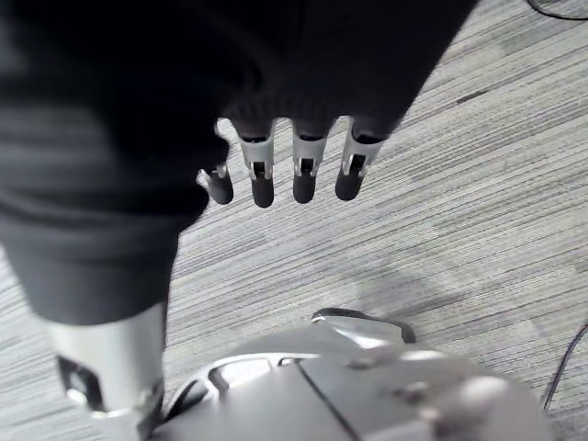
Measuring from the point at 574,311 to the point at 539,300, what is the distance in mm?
48

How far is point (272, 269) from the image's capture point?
0.58 m

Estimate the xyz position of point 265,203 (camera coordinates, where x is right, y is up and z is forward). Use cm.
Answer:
(-1.4, 1.8, 18.2)

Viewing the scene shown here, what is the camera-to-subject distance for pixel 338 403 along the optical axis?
100 mm

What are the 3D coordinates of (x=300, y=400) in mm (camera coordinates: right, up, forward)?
(5, -61, 101)

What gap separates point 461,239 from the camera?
482 millimetres

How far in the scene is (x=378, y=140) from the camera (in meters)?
0.12

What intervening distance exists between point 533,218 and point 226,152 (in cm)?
57.4

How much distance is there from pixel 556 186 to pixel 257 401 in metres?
0.59

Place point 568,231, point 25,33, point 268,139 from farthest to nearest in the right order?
point 568,231, point 268,139, point 25,33

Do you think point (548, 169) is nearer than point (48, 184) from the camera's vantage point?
No

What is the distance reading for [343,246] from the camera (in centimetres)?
54.3

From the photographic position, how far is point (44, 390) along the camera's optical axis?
72.6 cm

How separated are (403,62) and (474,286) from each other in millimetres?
508

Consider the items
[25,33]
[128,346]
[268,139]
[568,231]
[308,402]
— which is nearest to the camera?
[25,33]

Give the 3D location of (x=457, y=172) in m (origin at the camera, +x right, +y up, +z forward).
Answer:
(0.308, 0.105, 0.501)

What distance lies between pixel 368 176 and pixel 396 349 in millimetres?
457

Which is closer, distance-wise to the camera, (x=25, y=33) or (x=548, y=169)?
(x=25, y=33)

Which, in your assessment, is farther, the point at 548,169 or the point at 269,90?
the point at 548,169

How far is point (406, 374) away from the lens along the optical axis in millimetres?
119

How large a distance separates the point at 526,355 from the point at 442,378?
1.497ft

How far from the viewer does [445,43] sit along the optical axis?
0.06 metres

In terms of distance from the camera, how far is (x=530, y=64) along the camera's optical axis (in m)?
0.49
